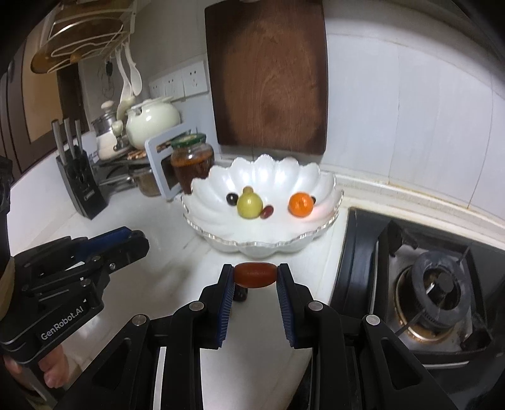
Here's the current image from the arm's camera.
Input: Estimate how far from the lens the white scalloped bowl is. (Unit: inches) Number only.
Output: 17.5
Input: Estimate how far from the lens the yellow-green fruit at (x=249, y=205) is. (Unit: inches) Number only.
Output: 13.6
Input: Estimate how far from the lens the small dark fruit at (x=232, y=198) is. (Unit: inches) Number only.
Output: 15.5
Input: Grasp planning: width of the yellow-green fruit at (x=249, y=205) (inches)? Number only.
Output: 1.9
